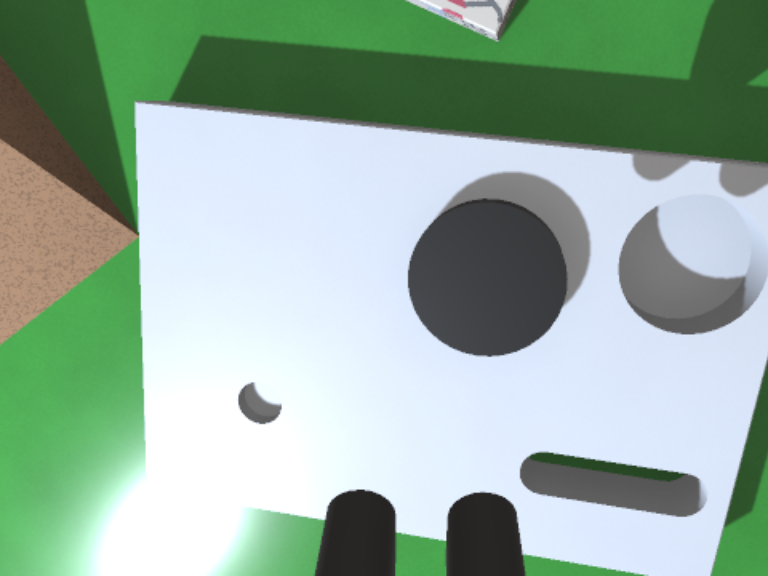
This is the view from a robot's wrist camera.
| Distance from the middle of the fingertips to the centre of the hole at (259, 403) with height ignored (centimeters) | 5.8 cm |
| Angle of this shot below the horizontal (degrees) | 71° |
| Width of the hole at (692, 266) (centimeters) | 3.6 cm |
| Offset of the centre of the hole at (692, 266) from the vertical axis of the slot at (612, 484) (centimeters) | 6.4 cm |
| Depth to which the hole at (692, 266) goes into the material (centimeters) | 1.3 cm |
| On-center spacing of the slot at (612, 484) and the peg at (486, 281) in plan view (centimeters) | 6.9 cm |
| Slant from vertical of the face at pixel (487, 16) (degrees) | 89° |
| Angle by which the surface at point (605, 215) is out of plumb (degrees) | 90° |
